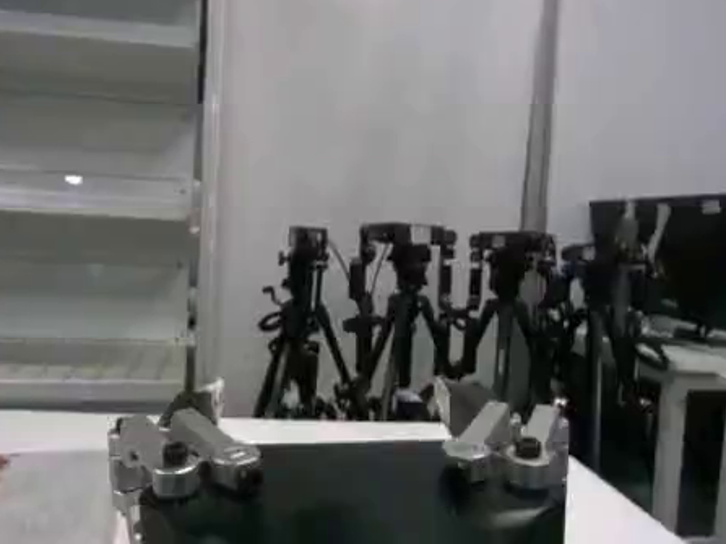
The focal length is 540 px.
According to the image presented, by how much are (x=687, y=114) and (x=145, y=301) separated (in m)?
1.974

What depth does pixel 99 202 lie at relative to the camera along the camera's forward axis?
1.036m

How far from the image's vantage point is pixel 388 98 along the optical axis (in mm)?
1756

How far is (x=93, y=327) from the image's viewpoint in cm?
134.5

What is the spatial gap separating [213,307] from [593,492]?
1.163 metres

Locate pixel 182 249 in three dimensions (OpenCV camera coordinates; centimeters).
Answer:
(-47.9, -6.0, 139.5)

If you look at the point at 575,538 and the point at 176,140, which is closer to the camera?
the point at 575,538

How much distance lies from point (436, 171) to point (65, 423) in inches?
55.81

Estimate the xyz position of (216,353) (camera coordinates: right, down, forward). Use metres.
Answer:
(-0.433, 0.239, 1.554)

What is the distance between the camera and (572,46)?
191.4 centimetres

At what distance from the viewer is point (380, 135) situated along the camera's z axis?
1.750m

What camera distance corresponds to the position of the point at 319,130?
5.533 feet

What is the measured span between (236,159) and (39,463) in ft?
3.971

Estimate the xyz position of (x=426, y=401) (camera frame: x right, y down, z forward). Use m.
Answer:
(0.160, 0.334, 1.394)

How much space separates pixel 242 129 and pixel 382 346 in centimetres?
79.2

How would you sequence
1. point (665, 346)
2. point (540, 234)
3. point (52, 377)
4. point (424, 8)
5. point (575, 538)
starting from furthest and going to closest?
1. point (424, 8)
2. point (665, 346)
3. point (540, 234)
4. point (52, 377)
5. point (575, 538)

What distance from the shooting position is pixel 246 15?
5.287ft

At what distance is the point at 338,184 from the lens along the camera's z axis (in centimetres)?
170.5

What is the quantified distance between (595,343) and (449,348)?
36.8 cm

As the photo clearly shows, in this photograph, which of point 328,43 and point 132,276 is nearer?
point 132,276

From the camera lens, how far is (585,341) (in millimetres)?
1474

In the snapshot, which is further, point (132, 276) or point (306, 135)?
point (306, 135)

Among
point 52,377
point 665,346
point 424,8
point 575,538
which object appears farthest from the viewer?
point 424,8
